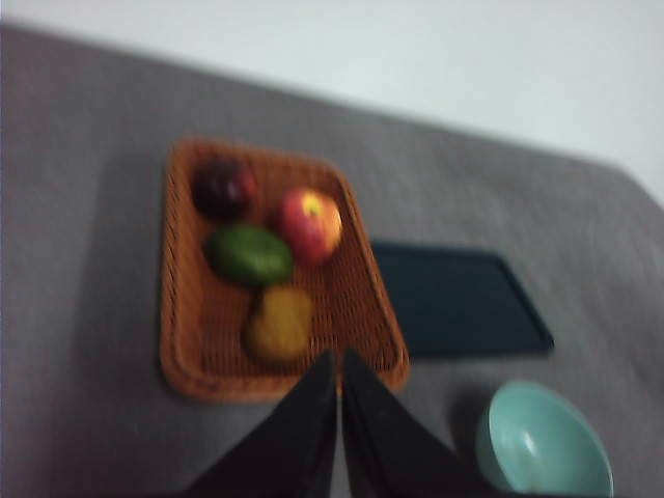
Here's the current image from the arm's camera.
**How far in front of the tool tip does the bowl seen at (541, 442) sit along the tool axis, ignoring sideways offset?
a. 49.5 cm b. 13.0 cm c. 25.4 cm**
c

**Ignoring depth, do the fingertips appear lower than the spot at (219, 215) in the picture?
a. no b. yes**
b

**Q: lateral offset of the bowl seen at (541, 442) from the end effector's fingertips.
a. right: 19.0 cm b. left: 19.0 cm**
a

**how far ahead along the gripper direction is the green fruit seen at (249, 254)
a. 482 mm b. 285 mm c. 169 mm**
b

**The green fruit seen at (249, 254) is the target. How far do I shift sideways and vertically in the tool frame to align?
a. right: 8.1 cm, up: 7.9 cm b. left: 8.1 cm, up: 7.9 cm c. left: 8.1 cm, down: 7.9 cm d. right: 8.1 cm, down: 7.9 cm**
c

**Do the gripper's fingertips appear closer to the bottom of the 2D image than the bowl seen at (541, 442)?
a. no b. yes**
a

